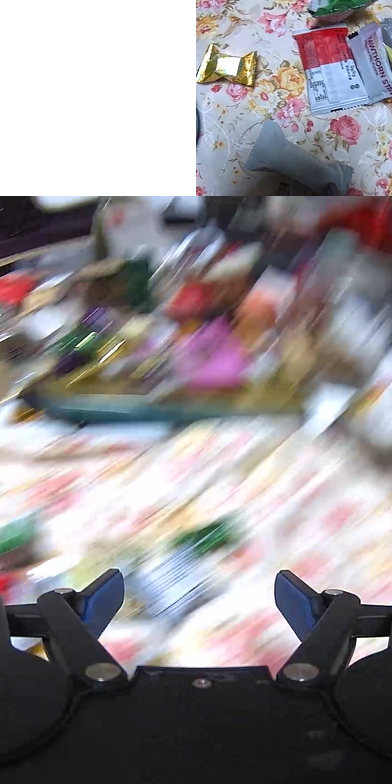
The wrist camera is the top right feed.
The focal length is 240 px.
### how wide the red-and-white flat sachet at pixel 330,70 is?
About 4.1 cm

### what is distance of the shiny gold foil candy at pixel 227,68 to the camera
About 17.5 cm

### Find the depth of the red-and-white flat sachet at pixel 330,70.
About 18.6 cm

